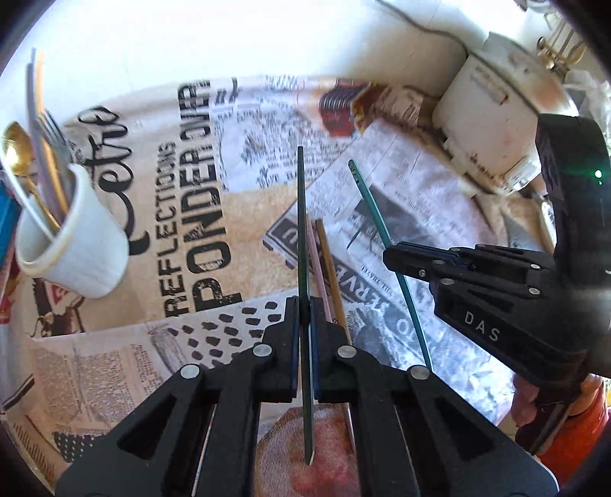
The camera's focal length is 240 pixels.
**Question:** From this vantage point, how far off is the surface at x=477, y=304 (centimetres)? No need to be exact. Return JSON.
**Answer:** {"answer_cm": 8}

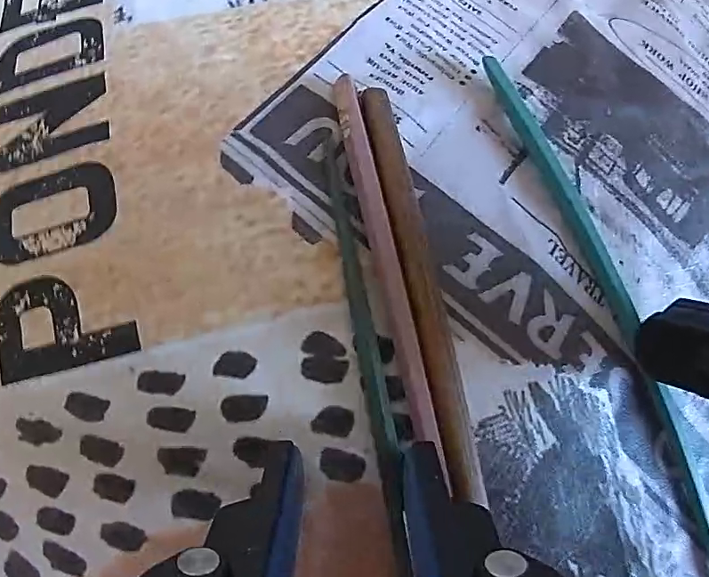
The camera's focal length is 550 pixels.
**Question:** From this vantage point, how far off is the surface at x=367, y=420 (centimetres)? No need to be exact. Return JSON.
**Answer:** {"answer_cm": 13}

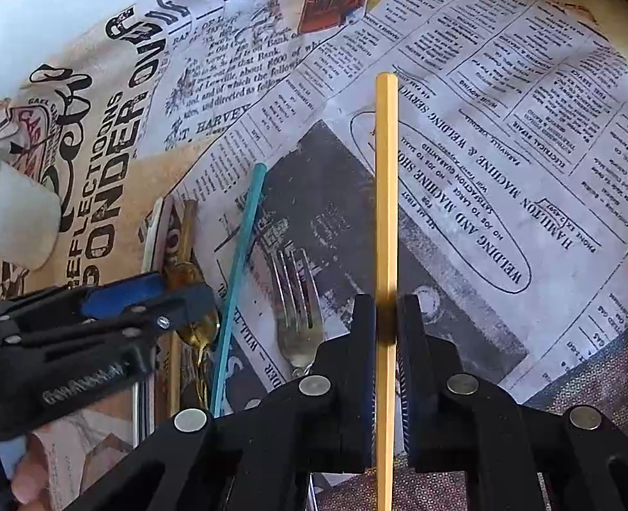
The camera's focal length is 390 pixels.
**Question:** From this vantage point, how far off is the surface at x=449, y=170 (centimetres)? No need to be exact. Return JSON.
**Answer:** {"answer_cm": 18}

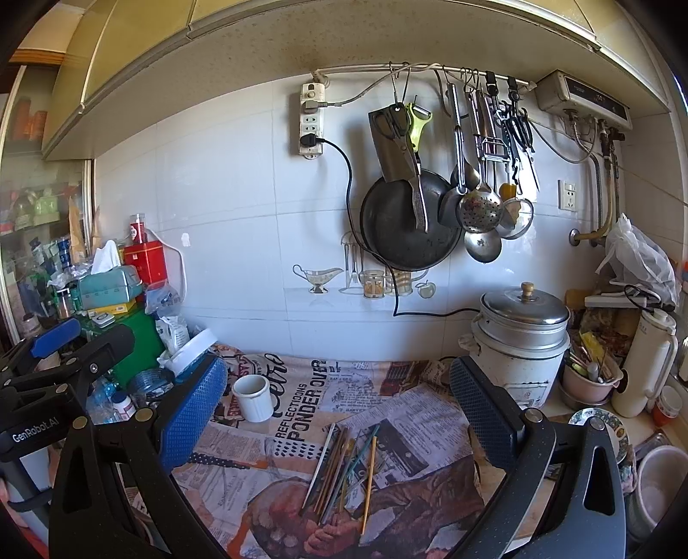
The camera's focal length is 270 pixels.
**Question:** From this vantage point, how far off is the surface at x=499, y=106 (centimetres)? No need to be exact. Return JSON.
**Answer:** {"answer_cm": 42}

